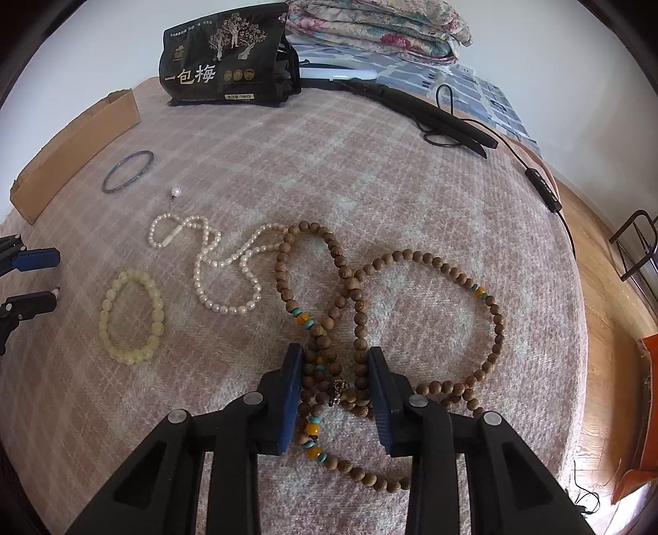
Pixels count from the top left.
**Work out how far point column 401, row 247 is from the camera's viewpoint. Use centimeters. A rough figure will do.**
15 cm

**How far back from the lens is point column 177, row 385 (centimeters)? A rough figure will do.**
11 cm

**What's the camera's distance to point column 448, row 384 (centimeters)? A rough figure will do.**
11 cm

**What's the distance to point column 401, row 372 from the camera position (centimeters)? A rough figure will do.**
12 cm

**how far away is point column 486, row 461 from the camera in this shot
Use centimeters. A rough figure will do.**
5 cm

**What's the depth of point column 169, row 296 in this frame (centimeters)? A rough figure will do.**
13 cm

**How far does point column 464, row 322 sit from point column 401, row 247 (centimeters)? A rough figure will do.**
6 cm

**From the viewpoint of this shot, is point column 464, row 322 under 30 cm away? Yes or no?**
Yes

